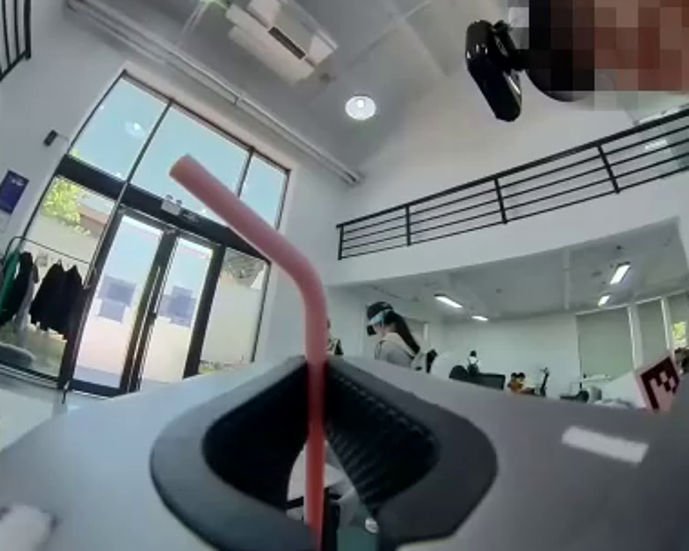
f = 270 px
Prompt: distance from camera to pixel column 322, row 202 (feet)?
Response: Roughly 18.3 feet.

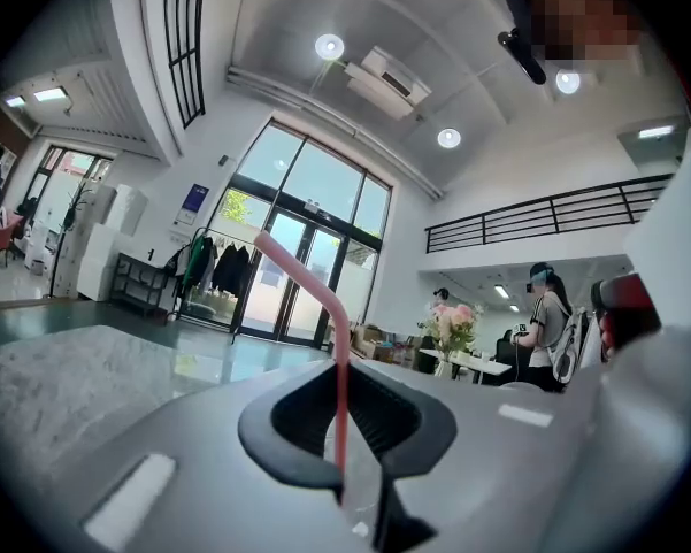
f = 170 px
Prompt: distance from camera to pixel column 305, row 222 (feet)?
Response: Roughly 11.2 feet.

